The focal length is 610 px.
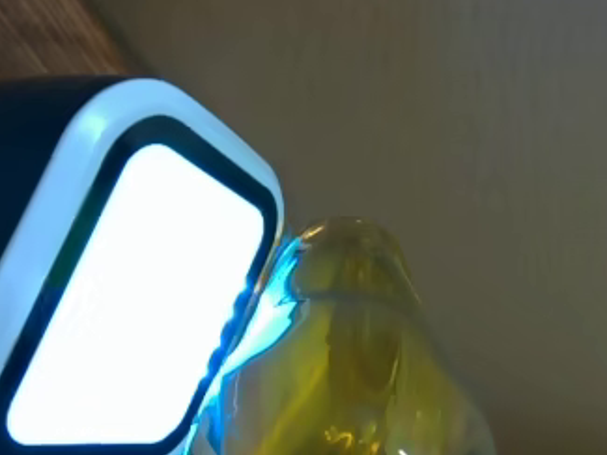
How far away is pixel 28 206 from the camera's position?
0.121 meters

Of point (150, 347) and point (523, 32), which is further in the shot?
point (523, 32)

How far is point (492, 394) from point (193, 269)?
0.327 metres

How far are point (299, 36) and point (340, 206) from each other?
0.097 m

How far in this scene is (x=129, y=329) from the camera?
15.5cm

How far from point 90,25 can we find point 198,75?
0.045 m

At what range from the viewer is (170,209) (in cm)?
15.3

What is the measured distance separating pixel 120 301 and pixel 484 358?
0.303 meters

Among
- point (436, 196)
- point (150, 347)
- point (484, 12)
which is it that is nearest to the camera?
point (150, 347)

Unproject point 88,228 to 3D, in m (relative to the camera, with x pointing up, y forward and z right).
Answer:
(0.000, 0.130, -0.045)

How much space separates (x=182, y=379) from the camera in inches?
6.98

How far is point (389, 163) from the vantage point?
0.275m

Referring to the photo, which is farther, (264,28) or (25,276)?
(264,28)

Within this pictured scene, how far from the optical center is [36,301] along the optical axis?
0.125m

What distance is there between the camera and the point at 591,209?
265 millimetres

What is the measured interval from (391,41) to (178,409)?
14.8cm

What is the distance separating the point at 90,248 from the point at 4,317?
0.072 ft

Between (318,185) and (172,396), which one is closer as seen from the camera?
(172,396)

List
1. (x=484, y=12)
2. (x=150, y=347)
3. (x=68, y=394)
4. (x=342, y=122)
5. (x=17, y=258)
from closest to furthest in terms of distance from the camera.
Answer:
(x=17, y=258), (x=68, y=394), (x=150, y=347), (x=484, y=12), (x=342, y=122)

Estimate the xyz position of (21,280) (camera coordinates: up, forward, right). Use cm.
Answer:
(-1.1, 12.2, -5.5)

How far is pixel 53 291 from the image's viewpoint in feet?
0.420

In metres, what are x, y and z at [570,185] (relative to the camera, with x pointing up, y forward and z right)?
(0.018, 0.257, 0.116)

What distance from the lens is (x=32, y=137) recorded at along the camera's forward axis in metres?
0.130
